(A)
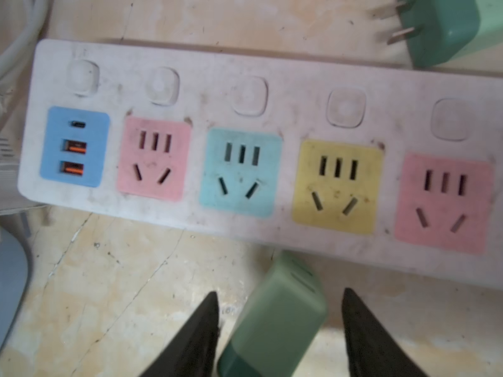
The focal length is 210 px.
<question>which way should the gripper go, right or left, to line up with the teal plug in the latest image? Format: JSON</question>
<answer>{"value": "right"}</answer>
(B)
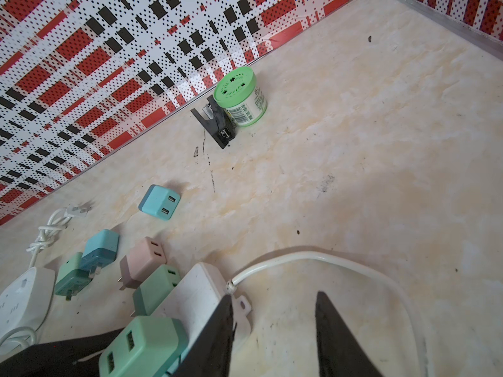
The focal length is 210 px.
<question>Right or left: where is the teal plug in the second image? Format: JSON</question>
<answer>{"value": "left"}</answer>
